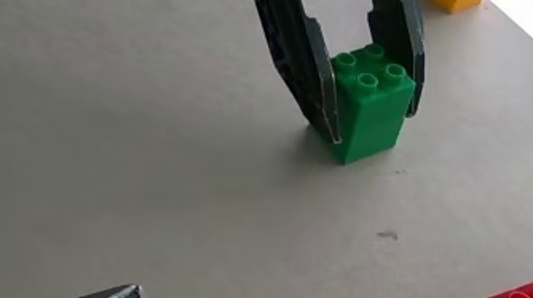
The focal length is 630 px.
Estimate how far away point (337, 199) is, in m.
0.264
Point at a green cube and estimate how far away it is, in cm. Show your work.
Location: (374, 85)
Edge pixels: (372, 154), (374, 45)
Span in the image = sqrt((374 - 372)^2 + (154 - 45)^2) = 109 px
True span: about 4.7 cm
Distance from the camera = focal length * true span / span in the image = 630 * 4.7 / 109 = 27.2 cm
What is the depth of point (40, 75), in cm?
28.6
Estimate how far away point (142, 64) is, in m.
0.300
